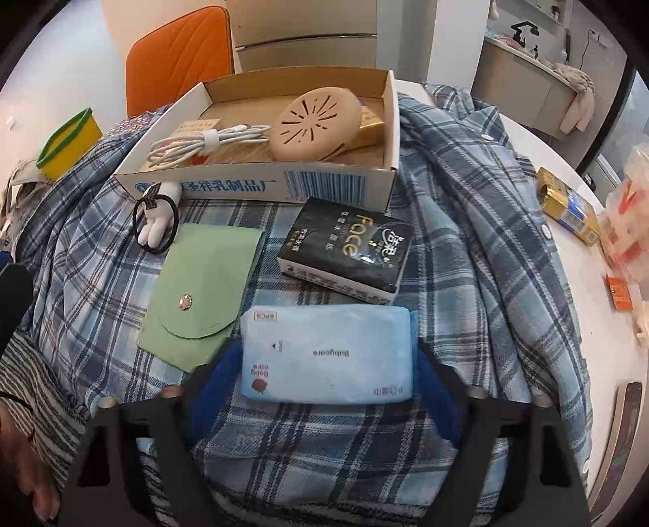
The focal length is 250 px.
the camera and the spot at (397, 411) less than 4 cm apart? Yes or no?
No
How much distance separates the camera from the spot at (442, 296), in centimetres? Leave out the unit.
12.9
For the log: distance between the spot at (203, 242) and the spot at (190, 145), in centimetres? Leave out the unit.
8.7
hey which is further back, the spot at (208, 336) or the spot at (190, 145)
spot at (190, 145)
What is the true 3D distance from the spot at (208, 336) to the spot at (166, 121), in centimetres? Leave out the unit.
24.5
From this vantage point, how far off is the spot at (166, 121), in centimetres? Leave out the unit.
19.8
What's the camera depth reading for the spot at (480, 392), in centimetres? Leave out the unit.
6.7
